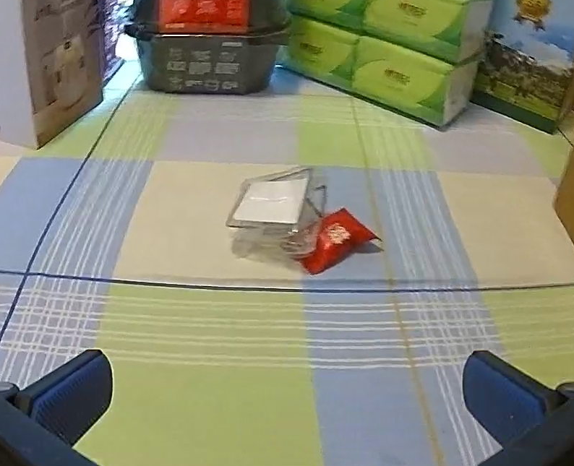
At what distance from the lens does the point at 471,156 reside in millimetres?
587

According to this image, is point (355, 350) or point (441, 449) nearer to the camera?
point (441, 449)

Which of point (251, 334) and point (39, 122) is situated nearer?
point (251, 334)

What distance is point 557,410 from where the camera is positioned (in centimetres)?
8.6

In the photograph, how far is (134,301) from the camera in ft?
1.247

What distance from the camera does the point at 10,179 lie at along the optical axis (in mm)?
481

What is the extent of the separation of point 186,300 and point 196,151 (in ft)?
0.686

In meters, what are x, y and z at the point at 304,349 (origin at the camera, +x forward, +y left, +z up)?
(0.361, -0.012, -0.079)

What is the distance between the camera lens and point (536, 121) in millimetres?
657

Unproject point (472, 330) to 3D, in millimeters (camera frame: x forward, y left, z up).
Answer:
(382, -138, -73)

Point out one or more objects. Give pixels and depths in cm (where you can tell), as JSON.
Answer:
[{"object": "red packet", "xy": [335, 240], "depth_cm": 42.3}, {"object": "checked tablecloth", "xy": [227, 342], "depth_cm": 35.9}, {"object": "clear plastic case", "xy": [274, 212]}]

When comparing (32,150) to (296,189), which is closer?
(296,189)

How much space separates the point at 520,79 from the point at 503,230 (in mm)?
275

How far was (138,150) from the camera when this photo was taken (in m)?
0.540

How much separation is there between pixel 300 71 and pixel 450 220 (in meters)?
0.336

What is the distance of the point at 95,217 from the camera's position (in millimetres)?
451

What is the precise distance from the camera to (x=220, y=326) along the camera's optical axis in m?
0.371

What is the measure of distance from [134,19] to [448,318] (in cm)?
48.0
